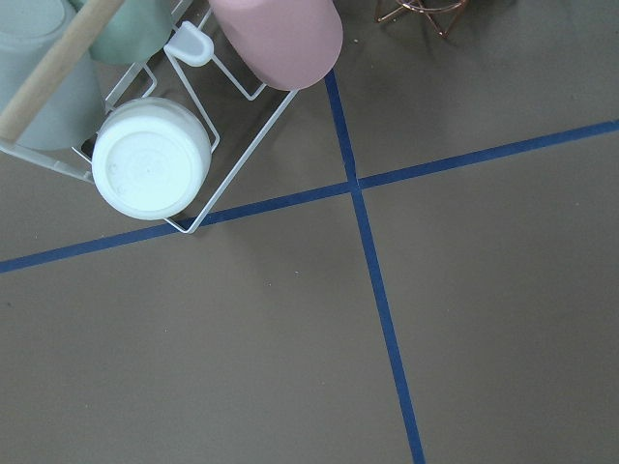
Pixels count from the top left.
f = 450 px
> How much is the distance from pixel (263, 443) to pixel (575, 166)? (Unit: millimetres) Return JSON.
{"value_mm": 370}
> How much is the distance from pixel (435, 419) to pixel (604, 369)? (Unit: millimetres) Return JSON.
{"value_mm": 153}
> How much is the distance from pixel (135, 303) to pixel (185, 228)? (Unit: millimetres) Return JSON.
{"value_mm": 81}
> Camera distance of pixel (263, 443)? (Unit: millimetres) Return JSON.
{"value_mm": 399}
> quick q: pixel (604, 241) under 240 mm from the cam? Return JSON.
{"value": false}
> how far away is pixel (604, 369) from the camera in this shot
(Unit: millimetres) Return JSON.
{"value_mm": 391}
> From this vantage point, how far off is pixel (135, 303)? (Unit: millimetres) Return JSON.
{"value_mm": 406}
